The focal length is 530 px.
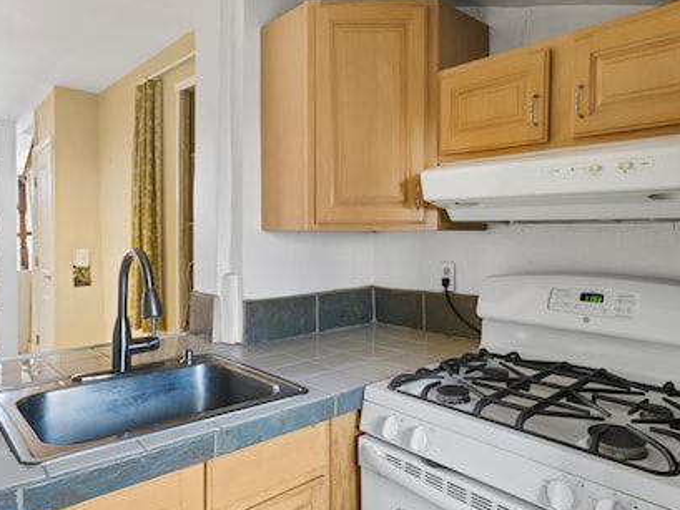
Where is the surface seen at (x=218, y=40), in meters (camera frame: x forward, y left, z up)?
(1.90, 0.43, 0.77)

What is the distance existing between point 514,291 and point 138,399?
3.97ft

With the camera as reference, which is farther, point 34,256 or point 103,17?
point 34,256

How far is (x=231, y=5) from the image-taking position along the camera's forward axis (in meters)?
1.88

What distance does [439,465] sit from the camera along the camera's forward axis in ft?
4.07

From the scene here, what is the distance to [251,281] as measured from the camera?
193 cm

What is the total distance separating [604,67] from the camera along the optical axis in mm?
1332

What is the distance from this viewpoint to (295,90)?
1.78 meters

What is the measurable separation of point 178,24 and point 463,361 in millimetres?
2202

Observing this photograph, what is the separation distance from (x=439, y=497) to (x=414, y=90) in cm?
120

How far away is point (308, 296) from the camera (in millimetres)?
2070

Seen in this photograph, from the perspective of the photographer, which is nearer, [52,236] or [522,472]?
[522,472]

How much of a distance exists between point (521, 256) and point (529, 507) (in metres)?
0.95

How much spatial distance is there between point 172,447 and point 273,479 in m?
0.30

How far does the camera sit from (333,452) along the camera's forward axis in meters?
1.40

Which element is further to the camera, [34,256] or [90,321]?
[34,256]

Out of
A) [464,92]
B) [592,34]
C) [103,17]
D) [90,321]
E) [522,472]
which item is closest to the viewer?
[522,472]

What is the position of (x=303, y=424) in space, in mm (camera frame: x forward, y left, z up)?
(1300, 87, -412)

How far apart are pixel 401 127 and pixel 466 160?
25 cm

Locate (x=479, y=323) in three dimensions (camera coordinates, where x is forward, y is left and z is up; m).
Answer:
(1.96, -0.52, -0.25)

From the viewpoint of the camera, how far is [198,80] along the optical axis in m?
2.00

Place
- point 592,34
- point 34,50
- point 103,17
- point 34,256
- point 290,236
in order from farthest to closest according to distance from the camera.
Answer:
point 34,256
point 34,50
point 103,17
point 290,236
point 592,34

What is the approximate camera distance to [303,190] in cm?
176
